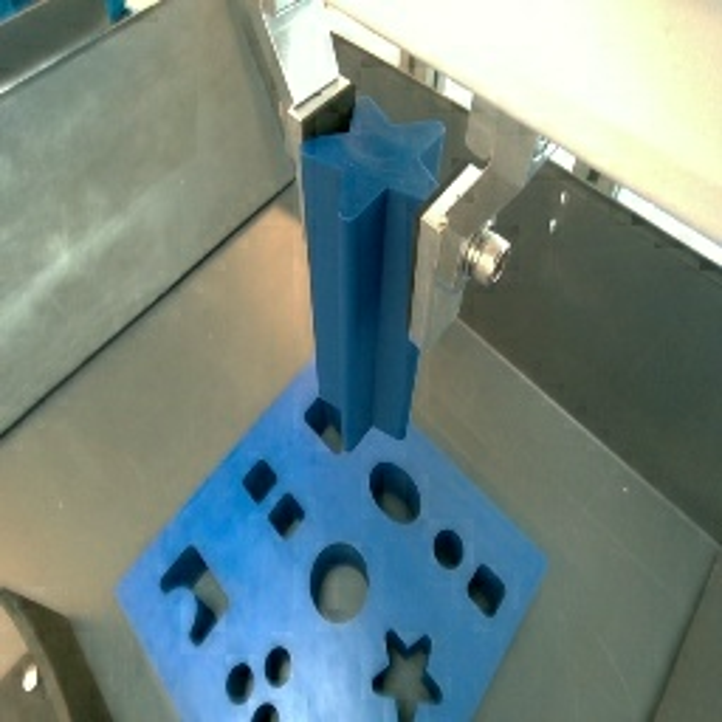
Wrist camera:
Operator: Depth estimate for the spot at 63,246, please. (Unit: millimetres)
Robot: approx. 448mm
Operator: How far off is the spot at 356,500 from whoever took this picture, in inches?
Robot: approx. 13in
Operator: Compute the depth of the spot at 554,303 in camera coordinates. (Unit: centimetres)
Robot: approx. 38cm
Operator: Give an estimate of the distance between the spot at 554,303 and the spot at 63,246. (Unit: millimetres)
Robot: approx. 479mm
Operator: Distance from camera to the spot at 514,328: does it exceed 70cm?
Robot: no
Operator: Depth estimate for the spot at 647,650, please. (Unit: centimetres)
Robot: approx. 33cm
